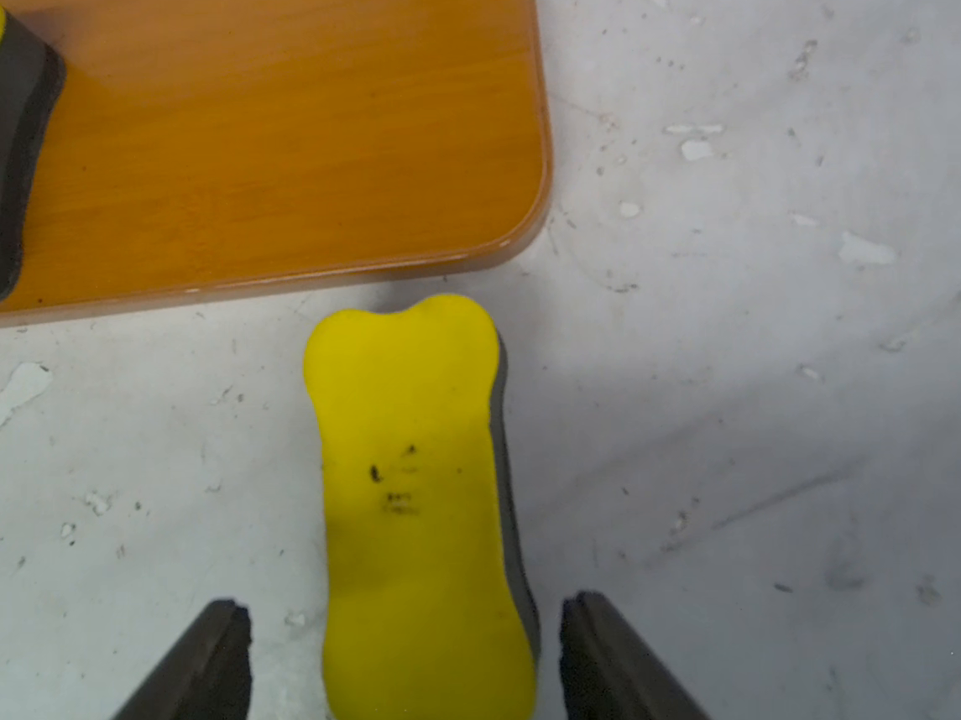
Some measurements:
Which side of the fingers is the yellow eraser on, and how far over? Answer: Approximately 2 millimeters to the right.
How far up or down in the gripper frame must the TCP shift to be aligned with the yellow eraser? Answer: Nudge it 12 millimeters up.
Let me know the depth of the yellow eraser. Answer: Its depth is about 101 millimeters.
